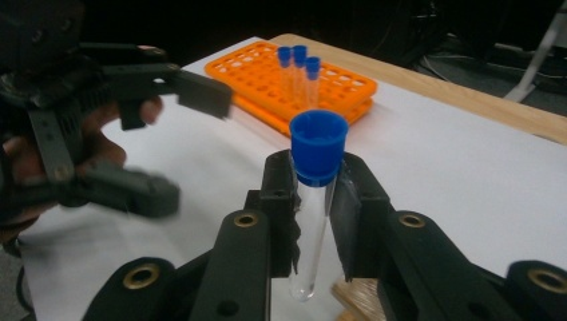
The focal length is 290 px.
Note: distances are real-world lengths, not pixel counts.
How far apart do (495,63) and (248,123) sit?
1913 mm

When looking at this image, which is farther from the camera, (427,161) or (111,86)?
(427,161)

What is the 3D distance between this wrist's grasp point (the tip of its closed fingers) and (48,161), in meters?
0.113

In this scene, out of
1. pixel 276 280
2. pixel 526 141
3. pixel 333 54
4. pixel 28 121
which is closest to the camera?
pixel 28 121

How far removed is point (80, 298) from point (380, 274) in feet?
0.916

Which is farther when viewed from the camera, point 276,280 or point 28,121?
point 276,280

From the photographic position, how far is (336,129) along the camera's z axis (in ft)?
0.230

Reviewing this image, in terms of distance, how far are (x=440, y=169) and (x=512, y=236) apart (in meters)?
0.091

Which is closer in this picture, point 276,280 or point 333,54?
point 276,280

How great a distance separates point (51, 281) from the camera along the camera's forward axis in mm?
263

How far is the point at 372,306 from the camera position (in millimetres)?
144

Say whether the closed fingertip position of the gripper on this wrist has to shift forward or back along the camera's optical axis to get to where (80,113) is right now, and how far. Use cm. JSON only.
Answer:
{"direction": "forward", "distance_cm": 5.1}

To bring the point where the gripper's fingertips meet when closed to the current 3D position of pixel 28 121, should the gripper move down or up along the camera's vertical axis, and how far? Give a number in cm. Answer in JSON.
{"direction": "up", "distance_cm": 2.6}

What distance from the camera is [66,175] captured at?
124 millimetres

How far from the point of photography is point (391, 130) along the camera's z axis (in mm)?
375

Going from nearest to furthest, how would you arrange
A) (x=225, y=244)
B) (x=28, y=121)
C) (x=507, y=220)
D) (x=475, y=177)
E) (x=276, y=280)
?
(x=225, y=244) → (x=28, y=121) → (x=276, y=280) → (x=507, y=220) → (x=475, y=177)

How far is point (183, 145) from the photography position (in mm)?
390

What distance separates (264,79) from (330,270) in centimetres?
27.0

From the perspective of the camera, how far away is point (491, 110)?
0.418 meters

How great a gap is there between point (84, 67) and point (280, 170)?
0.158m

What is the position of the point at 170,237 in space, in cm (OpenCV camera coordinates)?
(-11.1, 7.6, 28.6)

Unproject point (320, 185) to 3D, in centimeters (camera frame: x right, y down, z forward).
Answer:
(1.0, 0.7, 7.7)

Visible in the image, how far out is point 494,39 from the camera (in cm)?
136.8

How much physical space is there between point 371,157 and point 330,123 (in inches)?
11.29

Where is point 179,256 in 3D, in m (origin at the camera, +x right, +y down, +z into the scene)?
(-0.096, 0.090, 0.270)

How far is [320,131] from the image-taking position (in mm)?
72

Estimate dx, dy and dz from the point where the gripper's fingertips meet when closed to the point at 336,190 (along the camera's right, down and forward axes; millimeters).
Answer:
(7, 3, -25)
